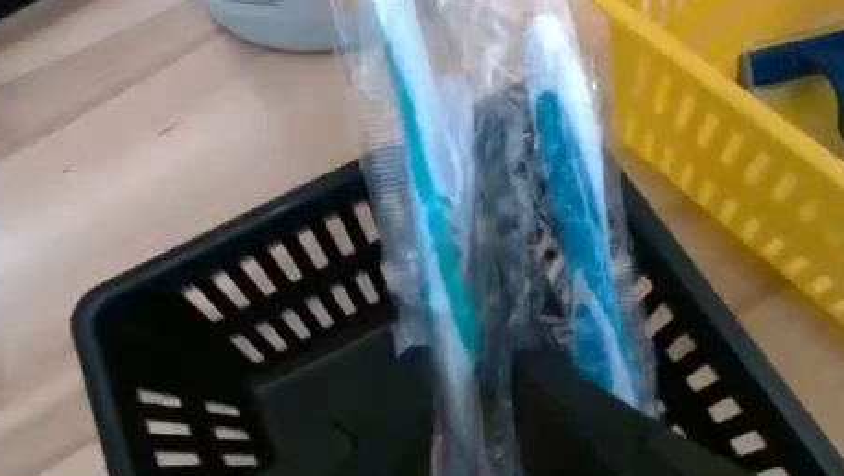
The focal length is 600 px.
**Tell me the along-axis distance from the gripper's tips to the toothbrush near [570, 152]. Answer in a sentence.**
The gripper's remaining advance to be level with the toothbrush near [570, 152] is 0.7 cm.

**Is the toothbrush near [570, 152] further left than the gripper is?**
no

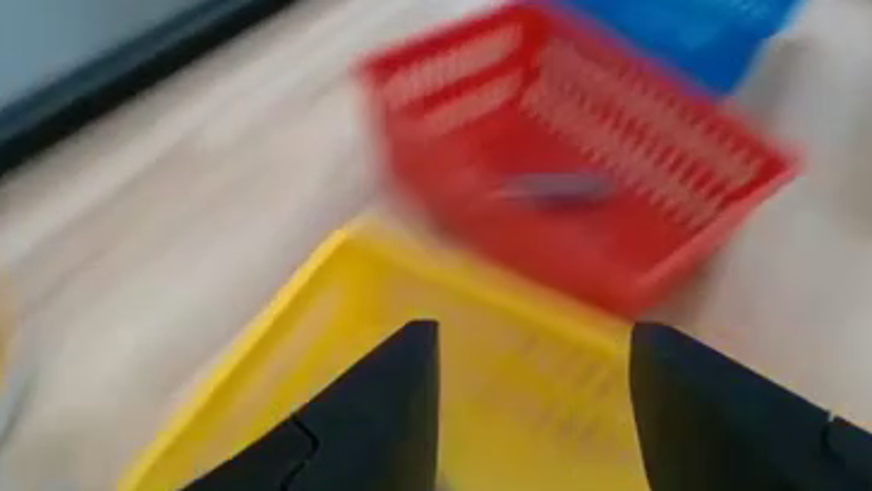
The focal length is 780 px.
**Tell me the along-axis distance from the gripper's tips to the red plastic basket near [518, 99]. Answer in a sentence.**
The gripper's remaining advance to be level with the red plastic basket near [518, 99] is 29.2 cm.

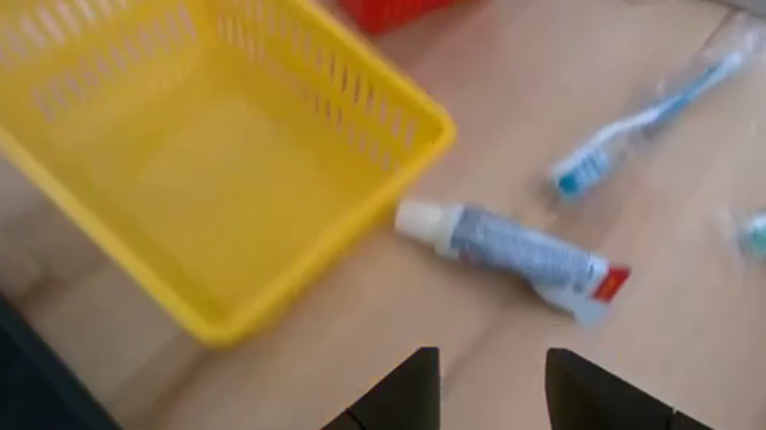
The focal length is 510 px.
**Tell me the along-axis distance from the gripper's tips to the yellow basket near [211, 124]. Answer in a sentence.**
The gripper's remaining advance to be level with the yellow basket is 14.3 cm.

